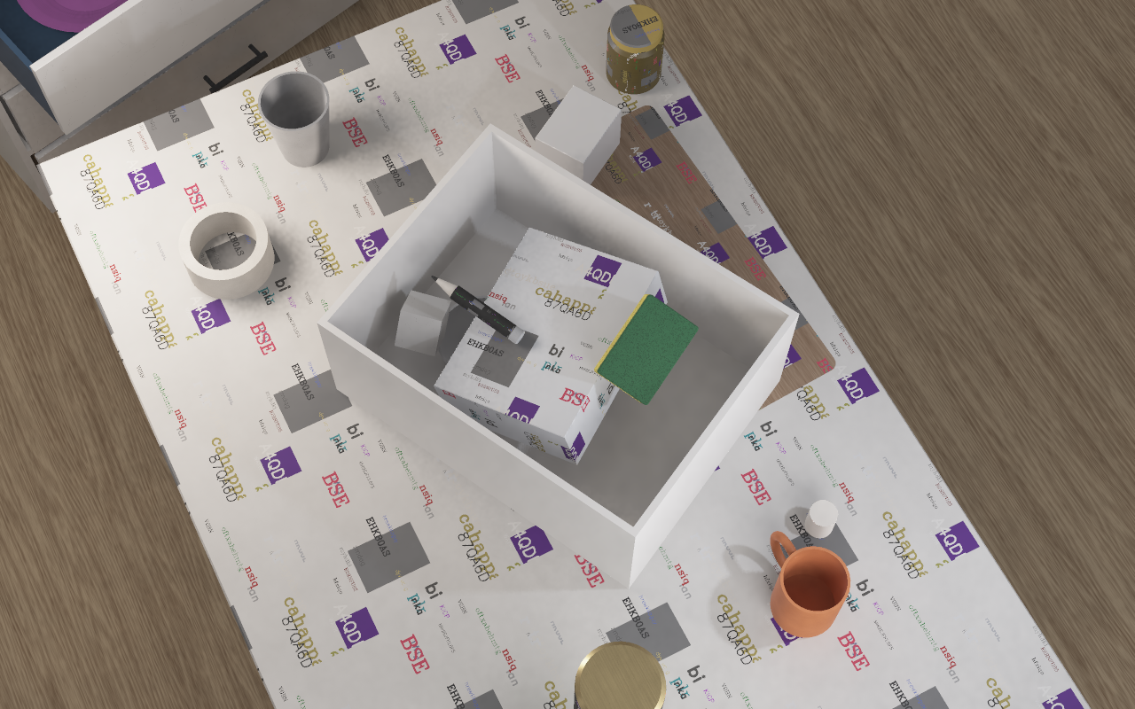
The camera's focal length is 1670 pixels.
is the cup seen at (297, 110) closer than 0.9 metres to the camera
No

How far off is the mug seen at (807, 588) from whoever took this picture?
About 1.78 metres from the camera.

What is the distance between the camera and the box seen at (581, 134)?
Approximately 1.93 metres.

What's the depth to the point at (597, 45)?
It's roughly 2.08 metres from the lens.

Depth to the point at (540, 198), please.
It's roughly 1.88 metres from the lens.

